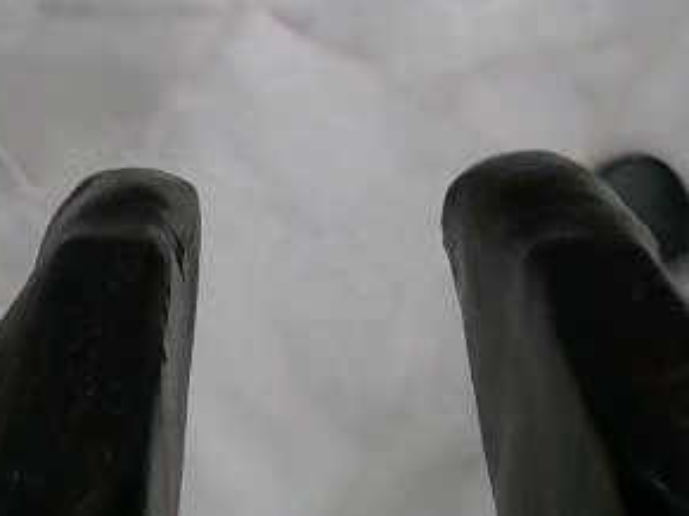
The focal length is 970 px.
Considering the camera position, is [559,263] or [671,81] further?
[671,81]

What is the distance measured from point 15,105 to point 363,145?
0.255 m

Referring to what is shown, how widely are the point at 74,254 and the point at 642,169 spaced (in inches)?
23.15

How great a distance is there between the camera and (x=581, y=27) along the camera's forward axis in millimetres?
623

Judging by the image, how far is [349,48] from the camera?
2.112ft

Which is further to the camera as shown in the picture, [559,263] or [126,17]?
[126,17]

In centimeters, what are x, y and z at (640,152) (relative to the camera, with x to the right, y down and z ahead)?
(18.7, -6.8, 62.9)

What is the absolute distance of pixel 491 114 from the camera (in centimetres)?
63.7

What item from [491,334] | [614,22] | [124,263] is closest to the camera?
[124,263]

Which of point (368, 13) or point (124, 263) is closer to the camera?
point (124, 263)

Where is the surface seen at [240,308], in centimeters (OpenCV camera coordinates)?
(-7.3, 3.5, 67.5)

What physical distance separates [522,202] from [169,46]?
0.604 m

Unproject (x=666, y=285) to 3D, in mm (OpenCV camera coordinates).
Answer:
(24, 2, 75)

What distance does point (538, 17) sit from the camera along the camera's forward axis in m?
0.626

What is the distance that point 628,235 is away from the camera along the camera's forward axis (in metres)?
0.081

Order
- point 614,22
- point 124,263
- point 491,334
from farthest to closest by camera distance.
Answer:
point 614,22 → point 491,334 → point 124,263

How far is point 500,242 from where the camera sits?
0.086 m

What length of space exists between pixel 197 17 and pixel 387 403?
0.294 meters

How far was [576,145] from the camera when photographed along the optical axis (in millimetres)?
635

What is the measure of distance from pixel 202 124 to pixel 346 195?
0.112m

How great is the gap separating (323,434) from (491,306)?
0.601 metres

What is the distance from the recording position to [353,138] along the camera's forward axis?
651 mm

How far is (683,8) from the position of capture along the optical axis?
2.017 feet
